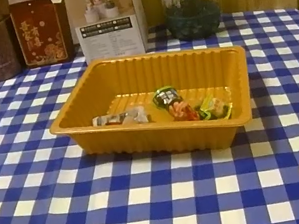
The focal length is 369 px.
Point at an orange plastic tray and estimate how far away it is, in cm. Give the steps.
Position in the image: (78, 117)
Edges: (59, 112), (250, 96)
Size in pixels = √((250 - 59)² + (112 - 96)²) = 192 px
Real size ≈ 27.3 cm
Depth = focal length · real size / size in pixels = 369 · 27.3 / 192 = 52.5 cm
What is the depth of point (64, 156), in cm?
54.3
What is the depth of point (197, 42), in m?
0.769
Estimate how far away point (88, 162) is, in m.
0.524
